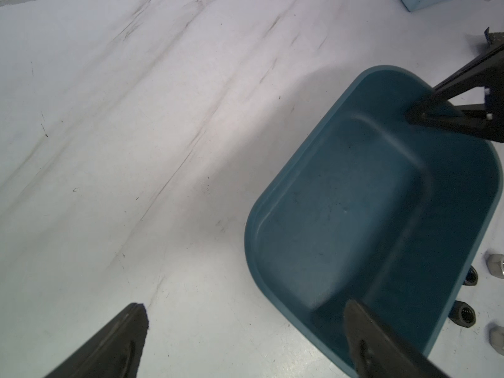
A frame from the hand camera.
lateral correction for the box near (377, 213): right
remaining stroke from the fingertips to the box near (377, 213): 6 inches
